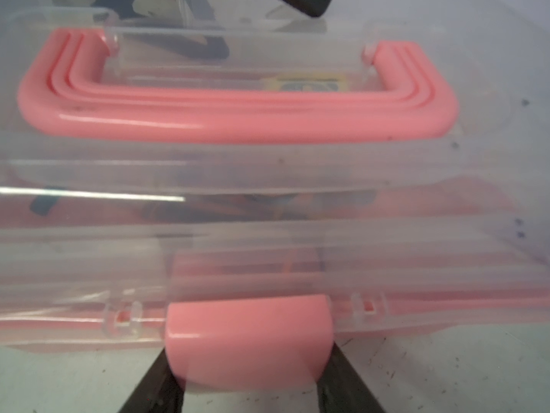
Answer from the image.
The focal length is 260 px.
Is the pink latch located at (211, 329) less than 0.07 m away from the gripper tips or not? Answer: yes
